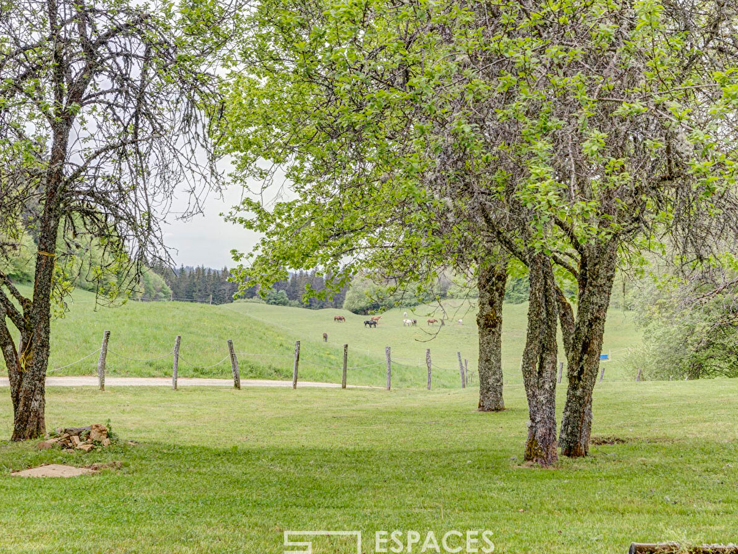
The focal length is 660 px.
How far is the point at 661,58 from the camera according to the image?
23.1 feet

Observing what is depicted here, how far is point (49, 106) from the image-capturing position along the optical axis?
9231 millimetres

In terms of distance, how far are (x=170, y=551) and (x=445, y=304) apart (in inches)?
2457

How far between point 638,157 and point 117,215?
779 cm

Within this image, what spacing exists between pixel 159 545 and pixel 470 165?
5.45 metres

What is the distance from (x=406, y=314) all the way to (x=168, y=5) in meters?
58.9

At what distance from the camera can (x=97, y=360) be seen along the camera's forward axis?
28285mm

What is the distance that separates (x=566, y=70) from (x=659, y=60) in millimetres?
1347

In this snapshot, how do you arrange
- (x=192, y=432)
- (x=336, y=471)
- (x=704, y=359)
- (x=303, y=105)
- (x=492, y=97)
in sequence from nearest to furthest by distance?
1. (x=492, y=97)
2. (x=336, y=471)
3. (x=303, y=105)
4. (x=192, y=432)
5. (x=704, y=359)

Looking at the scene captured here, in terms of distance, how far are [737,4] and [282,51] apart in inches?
291

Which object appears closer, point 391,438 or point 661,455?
point 661,455

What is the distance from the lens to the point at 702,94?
28.7 ft

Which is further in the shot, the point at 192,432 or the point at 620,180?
the point at 192,432

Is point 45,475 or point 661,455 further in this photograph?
point 661,455

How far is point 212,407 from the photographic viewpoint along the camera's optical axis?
759 inches

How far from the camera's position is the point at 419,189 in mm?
7655

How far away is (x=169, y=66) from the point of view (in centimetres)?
1019

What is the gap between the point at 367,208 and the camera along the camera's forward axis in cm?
1119

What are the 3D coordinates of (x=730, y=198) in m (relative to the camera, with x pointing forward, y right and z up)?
(9.68, 5.42, 1.17)

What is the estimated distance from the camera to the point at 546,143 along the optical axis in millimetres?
6821

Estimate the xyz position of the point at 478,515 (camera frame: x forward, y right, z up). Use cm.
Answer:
(687, 115, -249)

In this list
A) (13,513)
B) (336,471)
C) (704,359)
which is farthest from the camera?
(704,359)

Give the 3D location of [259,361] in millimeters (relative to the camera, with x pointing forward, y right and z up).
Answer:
(32564, -5288, -4087)
